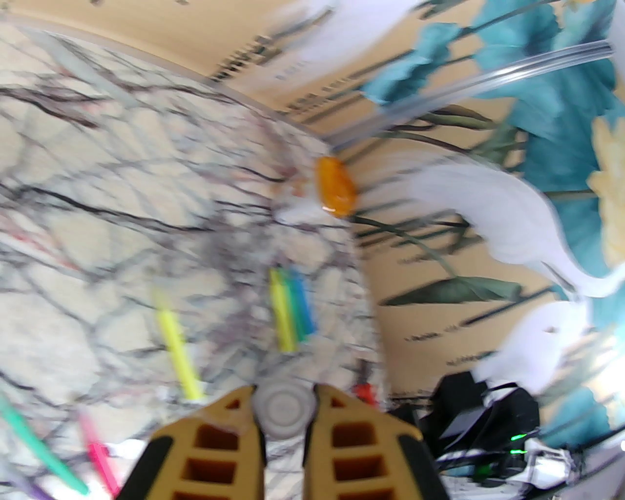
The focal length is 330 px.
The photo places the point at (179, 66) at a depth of 42.1 centimetres.
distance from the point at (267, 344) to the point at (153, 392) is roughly 17.9 centimetres
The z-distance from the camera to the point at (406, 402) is 72.4 centimetres.
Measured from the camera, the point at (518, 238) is 58.7 centimetres away.
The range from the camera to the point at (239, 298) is 39.2 centimetres.
